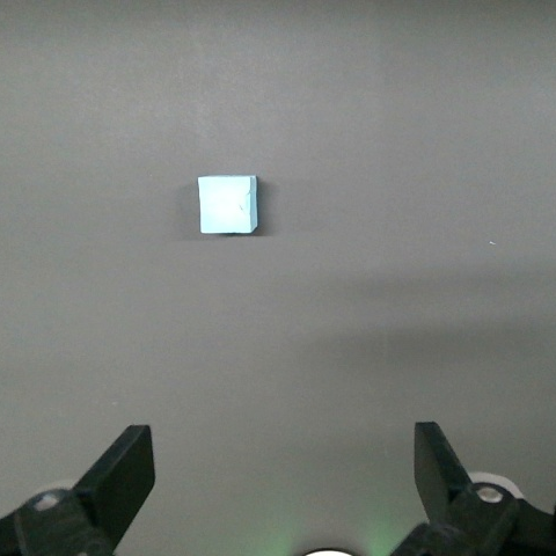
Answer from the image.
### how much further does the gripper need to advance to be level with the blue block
Estimated 0.353 m.

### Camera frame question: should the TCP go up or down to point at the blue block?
Move up in the image.

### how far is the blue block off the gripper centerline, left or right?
Close to 0.089 m left.

